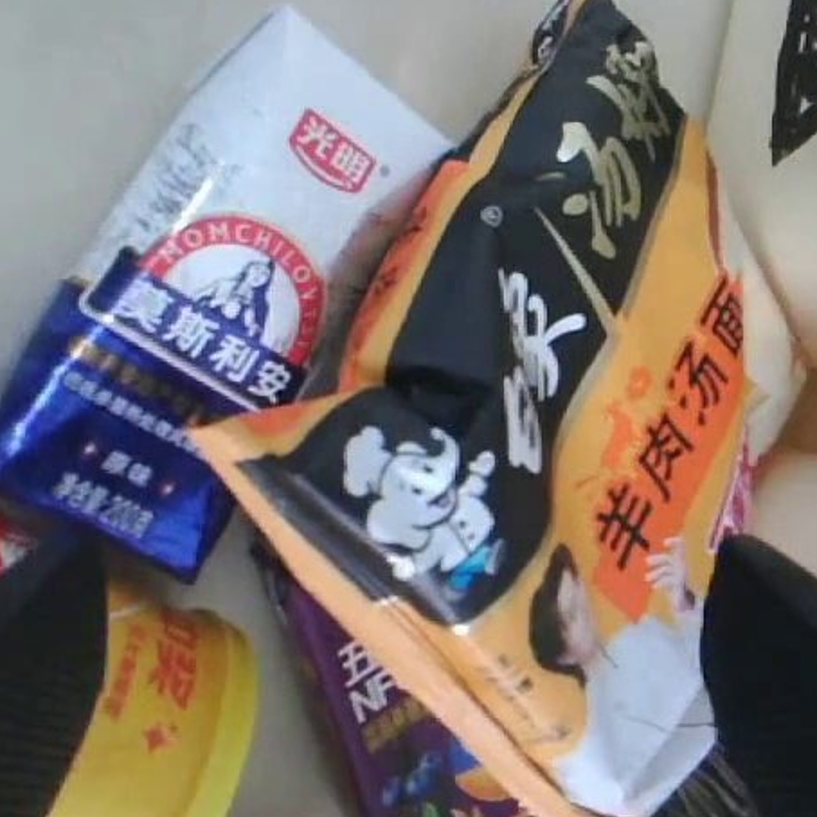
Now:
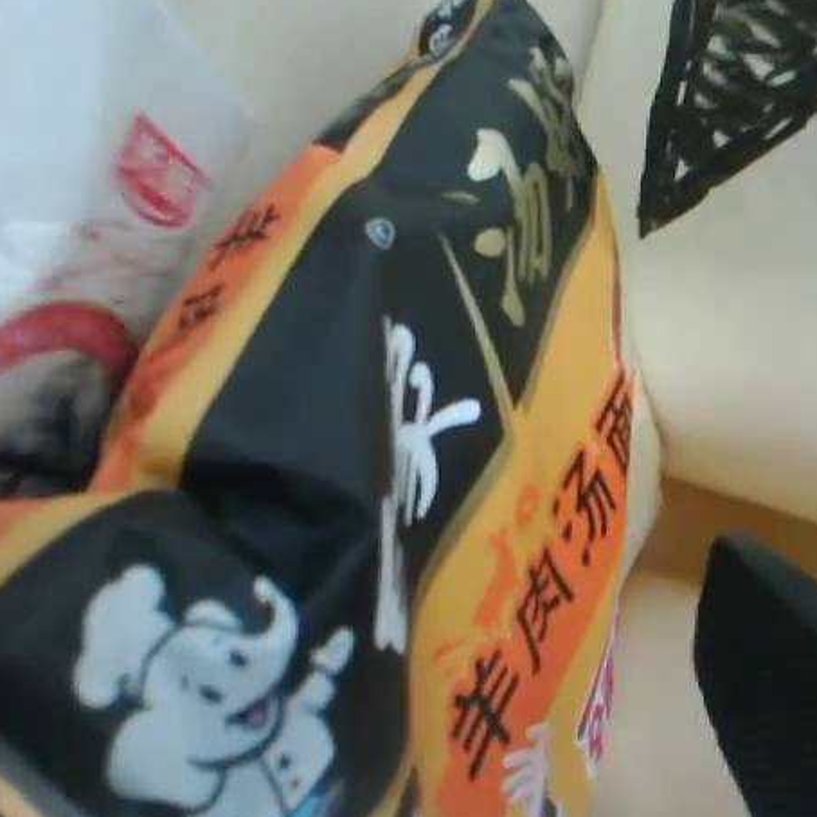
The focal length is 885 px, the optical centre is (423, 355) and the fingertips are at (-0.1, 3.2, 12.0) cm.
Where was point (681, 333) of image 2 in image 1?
[807, 238]
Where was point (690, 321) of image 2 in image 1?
[814, 226]
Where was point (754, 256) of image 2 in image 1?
out of view
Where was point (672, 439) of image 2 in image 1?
[803, 329]
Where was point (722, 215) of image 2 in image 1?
out of view
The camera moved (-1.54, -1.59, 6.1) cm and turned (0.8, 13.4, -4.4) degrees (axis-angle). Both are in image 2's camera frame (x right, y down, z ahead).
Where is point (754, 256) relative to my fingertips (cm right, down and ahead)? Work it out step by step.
Match in image 1: out of view, so can't triangulate
Estimated depth ~ 17.4 cm
Right of the camera = (x - centre x) * depth / focal length = (754 - 423) * 17.4 / 885 = 6.5 cm
Down from the camera = (y - centre y) * depth / focal length = (256 - 355) * 17.4 / 885 = -1.9 cm
From the fingertips = (right, down, depth) - fingertips = (6.5, -1.9, 17.4) - (-0.1, 3.2, 12.0) = (6.6, -5.1, 5.4) cm
Would closing now pinch that exact spot? no
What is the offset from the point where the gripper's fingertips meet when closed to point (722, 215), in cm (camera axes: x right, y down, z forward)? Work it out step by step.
Match in image 1: out of view, so can't triangulate
Estimated depth ~ 18.1 cm
Right of the camera = (x - centre x) * depth / focal length = (722 - 423) * 18.1 / 885 = 6.1 cm
Down from the camera = (y - centre y) * depth / focal length = (215 - 355) * 18.1 / 885 = -2.9 cm
From the fingertips = (right, down, depth) - fingertips = (6.1, -2.9, 18.1) - (-0.1, 3.2, 12.0) = (6.2, -6.1, 6.1) cm
Would closing now pinch that exact spot? no
